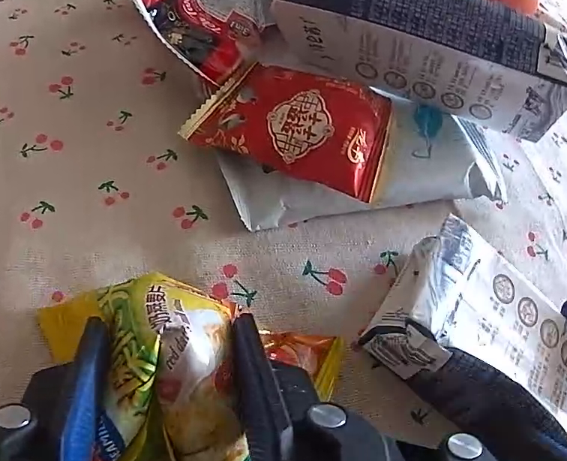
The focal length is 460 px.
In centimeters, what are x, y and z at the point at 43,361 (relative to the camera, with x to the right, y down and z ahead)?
(-7.5, 4.3, 12.9)

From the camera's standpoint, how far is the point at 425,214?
7.92 inches

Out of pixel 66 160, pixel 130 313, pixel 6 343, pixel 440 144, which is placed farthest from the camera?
pixel 440 144

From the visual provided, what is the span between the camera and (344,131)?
0.159 meters

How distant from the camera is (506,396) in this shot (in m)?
0.129

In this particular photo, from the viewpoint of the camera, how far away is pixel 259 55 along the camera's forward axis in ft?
0.679

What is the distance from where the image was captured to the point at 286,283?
16.7 cm

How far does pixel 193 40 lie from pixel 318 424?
16.5cm

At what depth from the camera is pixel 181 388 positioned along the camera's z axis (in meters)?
0.101

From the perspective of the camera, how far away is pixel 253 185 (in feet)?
0.556

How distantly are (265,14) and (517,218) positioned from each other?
0.547 feet

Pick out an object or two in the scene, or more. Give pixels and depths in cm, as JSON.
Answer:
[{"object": "torn red wrapper", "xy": [201, 1], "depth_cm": 20.3}, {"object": "grey pouch", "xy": [426, 174], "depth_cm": 18.7}, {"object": "crumpled yellow snack wrapper", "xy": [178, 399], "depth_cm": 10.1}, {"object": "red snack bag", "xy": [291, 129], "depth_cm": 16.4}]

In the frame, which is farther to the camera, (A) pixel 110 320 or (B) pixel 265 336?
(B) pixel 265 336

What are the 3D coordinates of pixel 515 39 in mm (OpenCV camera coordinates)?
(94, -70, 151)

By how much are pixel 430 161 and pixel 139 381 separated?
146 millimetres

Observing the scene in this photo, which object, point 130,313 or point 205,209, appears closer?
point 130,313

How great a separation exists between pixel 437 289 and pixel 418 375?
29 millimetres

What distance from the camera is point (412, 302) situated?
5.35 inches
